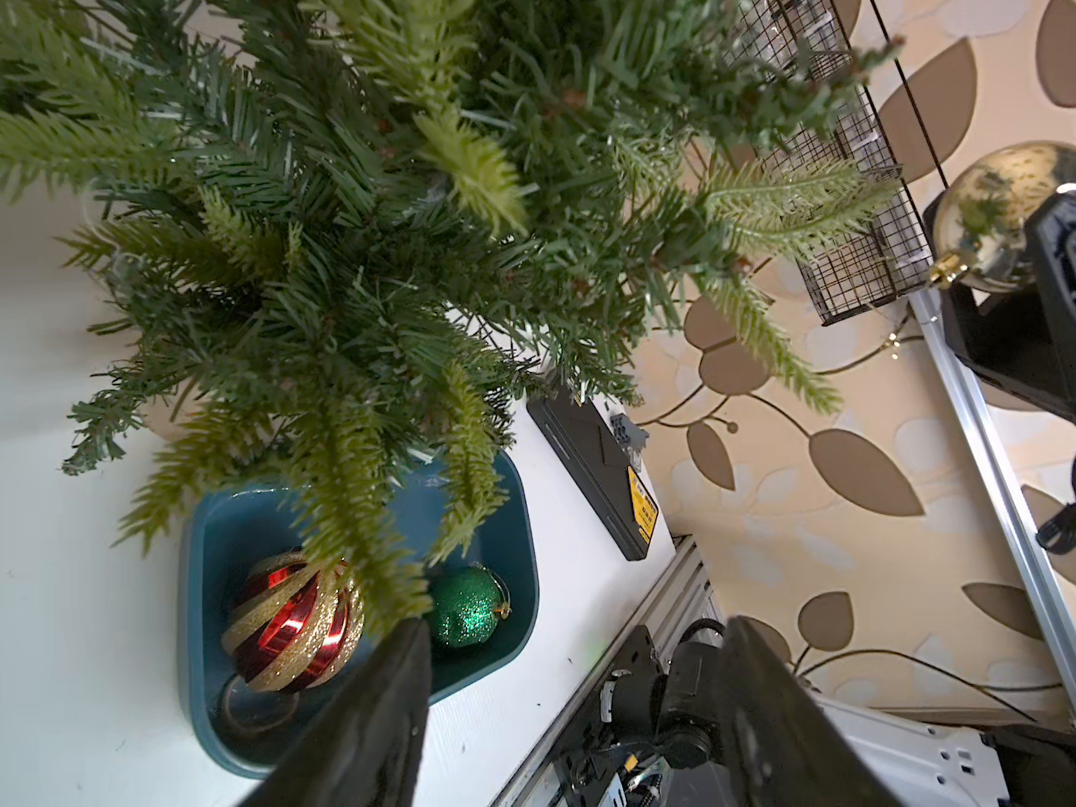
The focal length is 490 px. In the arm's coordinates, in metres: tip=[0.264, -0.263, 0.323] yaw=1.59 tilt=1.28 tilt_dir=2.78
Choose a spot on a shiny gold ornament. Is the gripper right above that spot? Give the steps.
Shiny gold ornament: at (1001, 209)
Spot straight below the gripper: (109, 708)
Error right in the picture ≈ 0.130 m
Error up in the picture ≈ 0.154 m
Picture right, in the arm's axes = (cos(yaw), sin(yaw)) = (cos(1.59), sin(1.59)) = (-0.019, 1.000)
Picture up, in the arm's axes = (-sin(yaw), cos(yaw)) = (-1.000, -0.019)
Move = error right × picture right + error up × picture up = 0.130 × (-0.019, 1.000) + 0.154 × (-1.000, -0.019) = (-0.156, 0.127) m
New position = tip + move = (0.264, -0.263) + (-0.156, 0.127) = (0.108, -0.136) m
Length of the move = √((-0.156)² + 0.127²) = 0.201 m
Lined up (within 0.02 m)? 0.201 ≥ 0.02, so no
